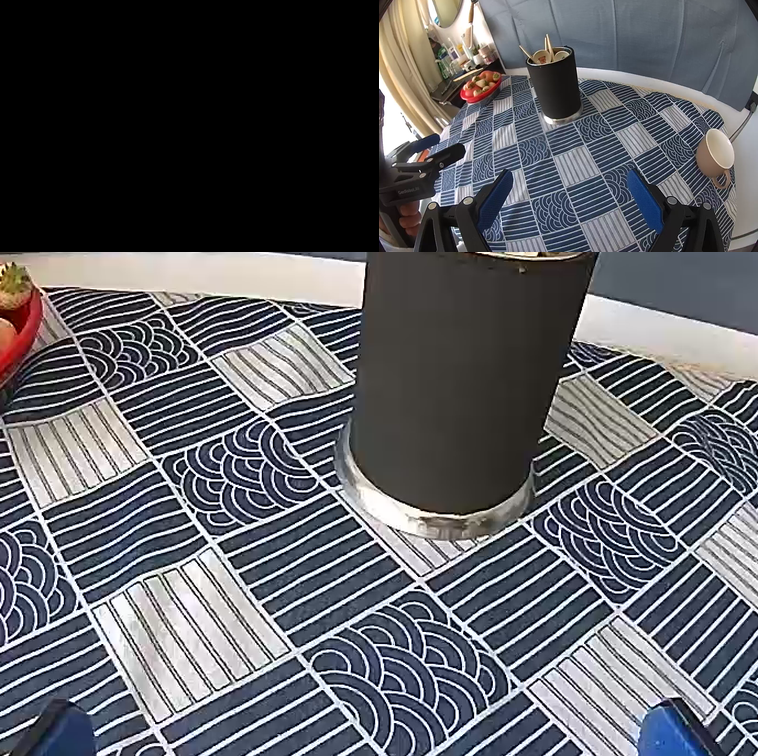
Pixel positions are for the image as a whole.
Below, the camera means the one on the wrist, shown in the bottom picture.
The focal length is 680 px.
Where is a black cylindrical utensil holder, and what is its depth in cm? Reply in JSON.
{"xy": [460, 373], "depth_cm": 29.3}
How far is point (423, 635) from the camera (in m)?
0.321
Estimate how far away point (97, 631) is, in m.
0.306
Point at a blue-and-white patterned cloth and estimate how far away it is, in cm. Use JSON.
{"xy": [257, 680], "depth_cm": 29.7}
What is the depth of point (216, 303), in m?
0.497
